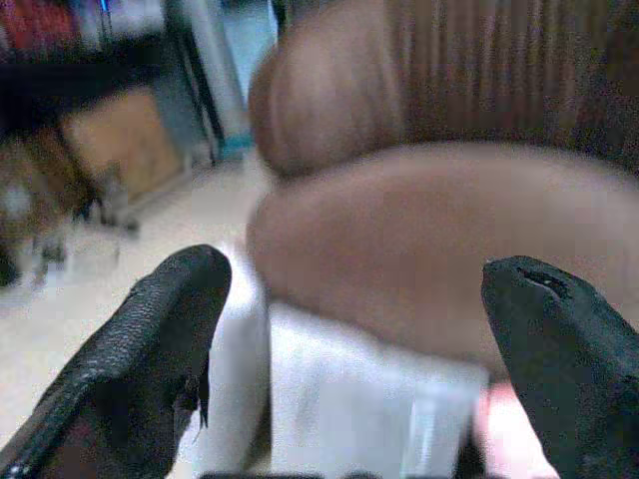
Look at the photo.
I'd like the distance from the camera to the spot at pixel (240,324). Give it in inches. The depth is 23 inches.
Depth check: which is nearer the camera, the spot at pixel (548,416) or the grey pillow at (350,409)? Should be the spot at pixel (548,416).
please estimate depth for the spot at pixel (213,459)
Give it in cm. Roughly 66 centimetres from the viewpoint.
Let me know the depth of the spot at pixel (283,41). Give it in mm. That's 800 millimetres.
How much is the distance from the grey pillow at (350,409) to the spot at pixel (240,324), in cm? The distance is about 22 centimetres.
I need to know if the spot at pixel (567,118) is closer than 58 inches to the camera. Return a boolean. true
